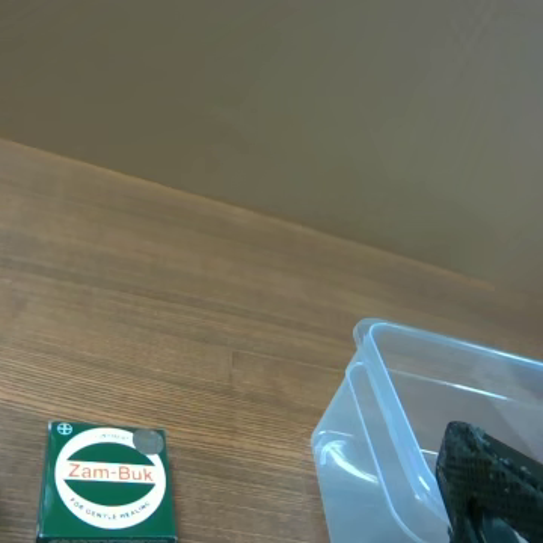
Taken left-right from the claw, the container at pixel (427, 379) is located 144 millimeters to the right.
Relative to the gripper's fingertips, the green Zam-Buk box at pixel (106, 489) is positioned 48 millimeters to the left, 126 millimeters down and 95 millimeters forward.
Measured along the approach axis, the fingertips are short of the container at pixel (427, 379) by 185 millimeters.
